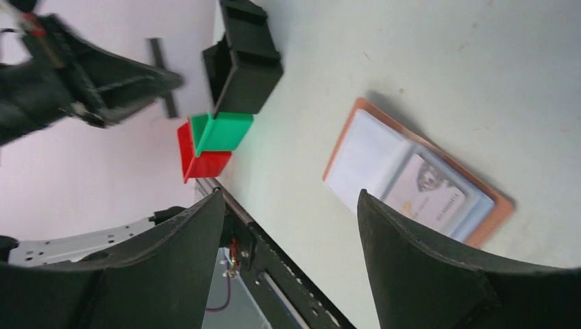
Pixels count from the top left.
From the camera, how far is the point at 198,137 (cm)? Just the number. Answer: 56.9
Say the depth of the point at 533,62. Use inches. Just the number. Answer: 7.1
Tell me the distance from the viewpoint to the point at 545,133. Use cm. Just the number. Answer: 17.6
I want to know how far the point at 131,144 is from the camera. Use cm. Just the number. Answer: 73.2
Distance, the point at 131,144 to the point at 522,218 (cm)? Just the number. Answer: 78.0
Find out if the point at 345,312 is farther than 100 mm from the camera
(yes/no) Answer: yes
